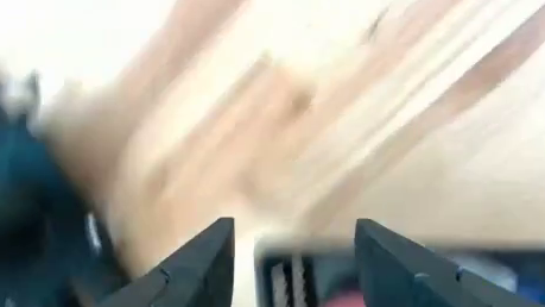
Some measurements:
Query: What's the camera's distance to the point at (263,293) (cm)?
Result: 25 centimeters
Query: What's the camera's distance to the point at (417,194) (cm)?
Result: 22 centimeters
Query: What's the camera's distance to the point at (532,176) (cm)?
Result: 20 centimeters
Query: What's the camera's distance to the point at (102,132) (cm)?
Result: 28 centimeters
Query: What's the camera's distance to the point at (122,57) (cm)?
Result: 27 centimeters
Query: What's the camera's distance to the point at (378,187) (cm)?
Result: 23 centimeters
